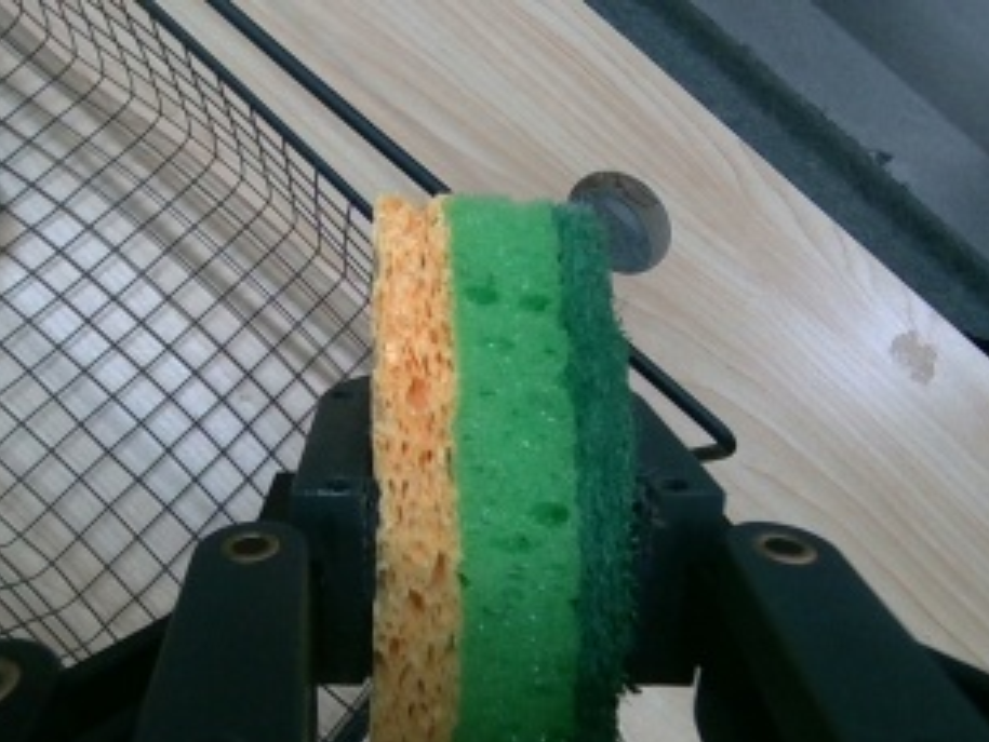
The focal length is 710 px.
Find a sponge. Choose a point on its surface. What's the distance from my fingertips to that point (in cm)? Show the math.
Where the fingertips would meet: at (472, 429), depth ≈ 11.2 cm
Sponge: at (500, 413), depth ≈ 7.4 cm
Ahead = object depth - fingertip depth = 7.4 - 11.2 = -3.8 cm
Right of the fingertips ≈ 0.0 cm
Down from the fingertips ≈ -0.4 cm
Total distance = √(ahead² + right² + down²) = √((-3.8)² + 0.0² + (-0.4)²) = 3.8 cm
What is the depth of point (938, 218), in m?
1.16
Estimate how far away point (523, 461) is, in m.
0.07
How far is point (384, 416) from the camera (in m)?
0.08
